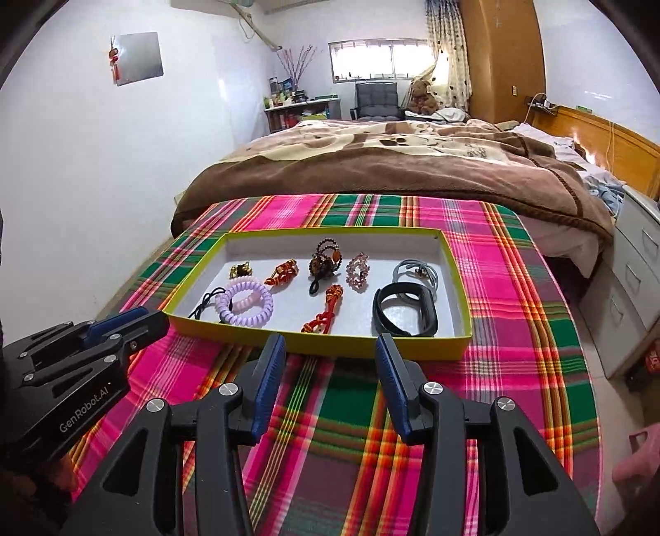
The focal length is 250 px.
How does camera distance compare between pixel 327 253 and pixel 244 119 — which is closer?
pixel 327 253

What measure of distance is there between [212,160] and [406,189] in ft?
5.60

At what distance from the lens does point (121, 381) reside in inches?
3.05

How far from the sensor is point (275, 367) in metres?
0.10

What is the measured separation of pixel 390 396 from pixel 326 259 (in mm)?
186

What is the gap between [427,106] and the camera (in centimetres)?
200.1

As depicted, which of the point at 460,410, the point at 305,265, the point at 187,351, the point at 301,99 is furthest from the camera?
the point at 301,99

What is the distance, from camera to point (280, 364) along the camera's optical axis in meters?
0.10

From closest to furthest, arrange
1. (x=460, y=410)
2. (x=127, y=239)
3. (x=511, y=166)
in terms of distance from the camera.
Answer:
(x=460, y=410)
(x=511, y=166)
(x=127, y=239)

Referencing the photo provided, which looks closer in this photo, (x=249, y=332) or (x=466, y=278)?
(x=249, y=332)

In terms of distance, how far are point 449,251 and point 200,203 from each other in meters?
0.87

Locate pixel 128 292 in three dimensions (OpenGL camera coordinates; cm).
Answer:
(-31.0, -2.5, -30.4)

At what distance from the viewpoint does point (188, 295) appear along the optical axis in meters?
0.26

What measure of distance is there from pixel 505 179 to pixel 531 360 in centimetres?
71.2

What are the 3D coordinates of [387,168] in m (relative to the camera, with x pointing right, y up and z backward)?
(0.185, 0.337, -0.722)

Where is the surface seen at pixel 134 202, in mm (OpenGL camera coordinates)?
(-1154, 445, -1142)

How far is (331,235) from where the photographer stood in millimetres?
301

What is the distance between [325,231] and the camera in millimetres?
301

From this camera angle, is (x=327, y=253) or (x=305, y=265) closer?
(x=327, y=253)

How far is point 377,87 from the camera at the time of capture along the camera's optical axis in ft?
7.03

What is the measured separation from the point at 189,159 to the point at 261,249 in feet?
5.60

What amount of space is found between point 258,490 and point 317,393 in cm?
8.8

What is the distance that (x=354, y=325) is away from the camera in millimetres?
222
